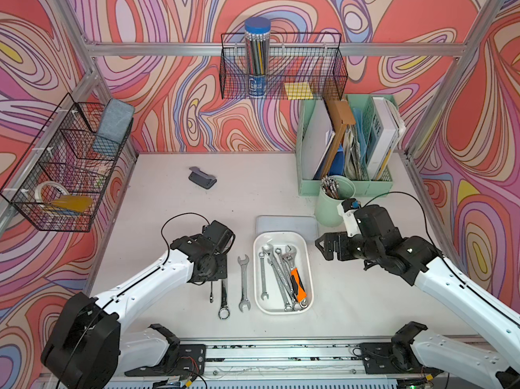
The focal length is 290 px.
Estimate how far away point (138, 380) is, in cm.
73.1
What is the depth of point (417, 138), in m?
1.184
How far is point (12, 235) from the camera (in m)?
0.665
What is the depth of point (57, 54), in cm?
80.5
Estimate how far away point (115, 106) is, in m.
0.815
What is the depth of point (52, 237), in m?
0.792
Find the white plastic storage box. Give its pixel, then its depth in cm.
(303, 243), 89.2 cm
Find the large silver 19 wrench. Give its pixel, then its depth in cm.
(268, 250), 93.7 cm
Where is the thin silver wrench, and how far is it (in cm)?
(261, 254), 93.0 cm
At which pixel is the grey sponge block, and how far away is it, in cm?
(117, 116), 82.3 cm
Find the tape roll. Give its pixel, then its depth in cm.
(37, 193), 66.8 cm
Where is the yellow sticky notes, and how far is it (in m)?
(301, 89), 0.927 m
